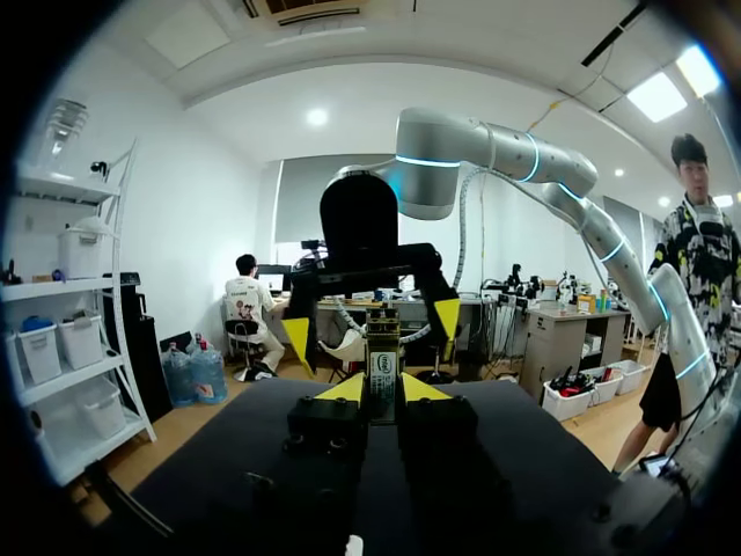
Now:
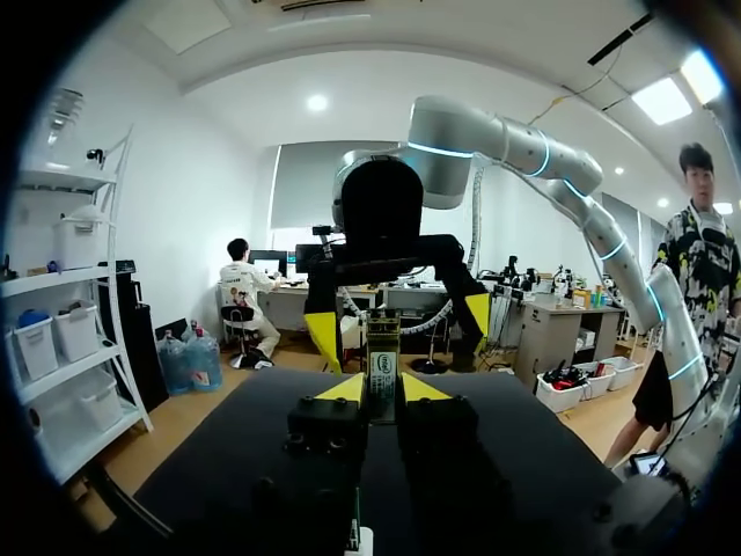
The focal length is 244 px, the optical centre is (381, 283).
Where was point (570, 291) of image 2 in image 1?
[574, 297]
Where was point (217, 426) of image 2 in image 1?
[214, 433]
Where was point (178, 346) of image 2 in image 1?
[183, 359]
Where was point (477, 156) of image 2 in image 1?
[464, 165]
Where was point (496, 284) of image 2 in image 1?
[500, 293]
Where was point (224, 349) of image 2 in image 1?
[228, 362]
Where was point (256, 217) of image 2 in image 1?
[260, 231]
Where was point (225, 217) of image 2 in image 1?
[229, 232]
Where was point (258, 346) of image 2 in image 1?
[263, 360]
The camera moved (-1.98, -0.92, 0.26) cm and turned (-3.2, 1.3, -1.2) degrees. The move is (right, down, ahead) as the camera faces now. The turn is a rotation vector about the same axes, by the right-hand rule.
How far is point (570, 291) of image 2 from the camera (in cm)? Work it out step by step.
In image 1: (574, 297)
Lens distortion: too large to triangulate
Depth ≈ 227.0 cm
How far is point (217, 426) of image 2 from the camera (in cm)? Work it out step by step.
In image 1: (214, 433)
Lens distortion: too large to triangulate
Depth ≈ 30.3 cm
